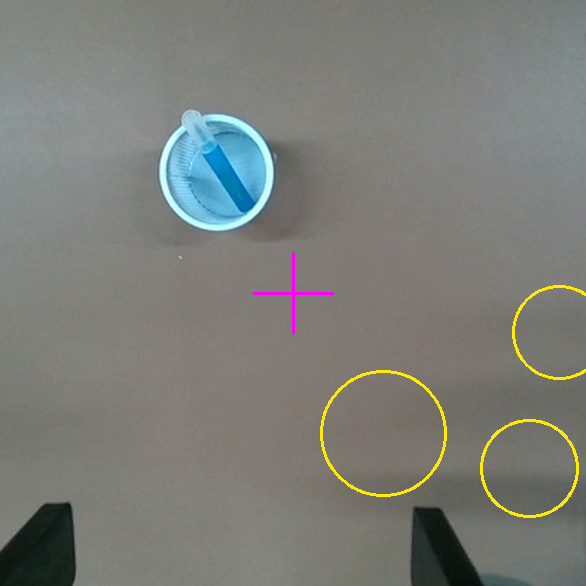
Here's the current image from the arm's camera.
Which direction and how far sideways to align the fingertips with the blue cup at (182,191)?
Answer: 77 mm left.
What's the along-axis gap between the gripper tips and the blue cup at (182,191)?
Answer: 359 mm.
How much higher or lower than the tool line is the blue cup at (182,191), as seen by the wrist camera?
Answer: 125 mm up.
